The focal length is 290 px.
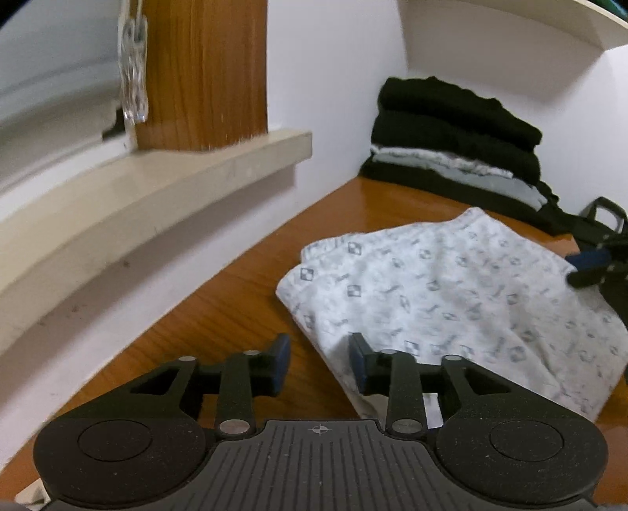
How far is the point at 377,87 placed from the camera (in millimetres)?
481

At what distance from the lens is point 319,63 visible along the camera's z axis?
0.302 metres

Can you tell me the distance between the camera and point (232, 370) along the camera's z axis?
9.3 cm

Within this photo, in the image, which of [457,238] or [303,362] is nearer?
[303,362]

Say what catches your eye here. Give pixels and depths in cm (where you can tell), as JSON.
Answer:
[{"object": "wooden table", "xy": [220, 315], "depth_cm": 23.1}, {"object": "beige window sill", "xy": [157, 189]}, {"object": "wooden frame post", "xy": [204, 71], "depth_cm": 17.0}]

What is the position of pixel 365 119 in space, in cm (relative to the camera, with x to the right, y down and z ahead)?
(7.7, -26.3, 47.8)

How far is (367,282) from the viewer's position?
0.642 ft

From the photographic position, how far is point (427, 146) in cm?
49.1

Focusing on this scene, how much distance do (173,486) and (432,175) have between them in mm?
538

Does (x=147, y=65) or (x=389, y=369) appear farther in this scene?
(x=147, y=65)

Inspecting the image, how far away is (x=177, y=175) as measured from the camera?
0.167 m

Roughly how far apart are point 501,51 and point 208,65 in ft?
2.396

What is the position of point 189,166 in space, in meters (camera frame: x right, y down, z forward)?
(-0.091, -0.069, 0.180)

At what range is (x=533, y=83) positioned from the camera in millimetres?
489

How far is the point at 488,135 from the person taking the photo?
43.4 cm

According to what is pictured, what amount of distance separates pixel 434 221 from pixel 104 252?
0.378m

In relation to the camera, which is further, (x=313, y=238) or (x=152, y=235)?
(x=313, y=238)

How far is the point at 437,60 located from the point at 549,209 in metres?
0.470
